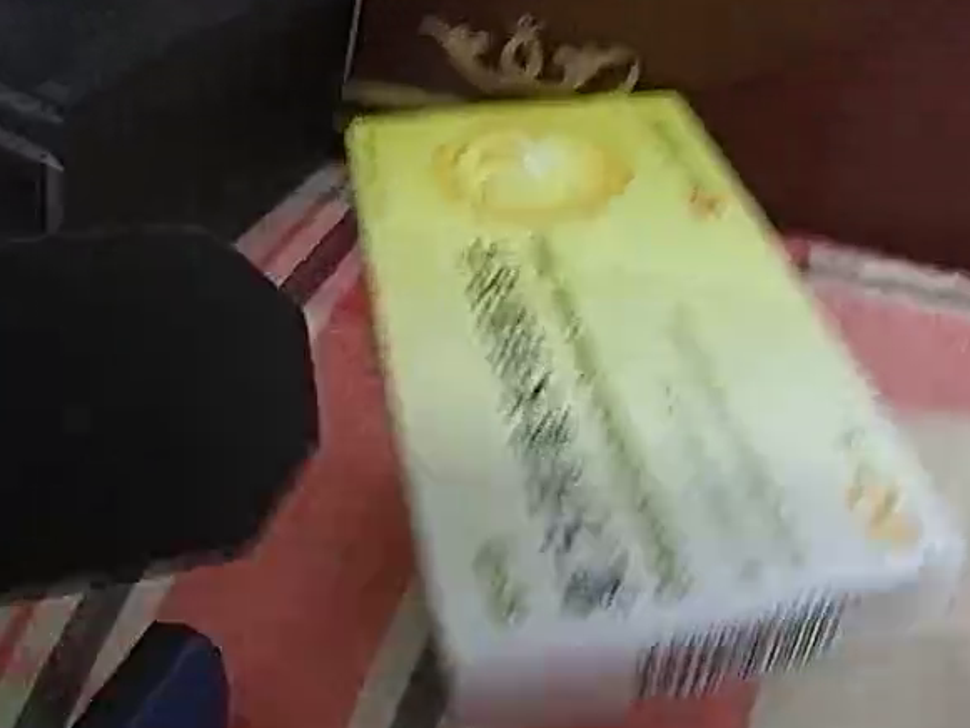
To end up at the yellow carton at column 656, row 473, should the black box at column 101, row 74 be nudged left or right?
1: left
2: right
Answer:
2
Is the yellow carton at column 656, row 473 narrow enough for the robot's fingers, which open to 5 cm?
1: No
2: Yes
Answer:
1
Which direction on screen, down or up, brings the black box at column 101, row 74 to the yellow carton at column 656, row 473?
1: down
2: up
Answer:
1
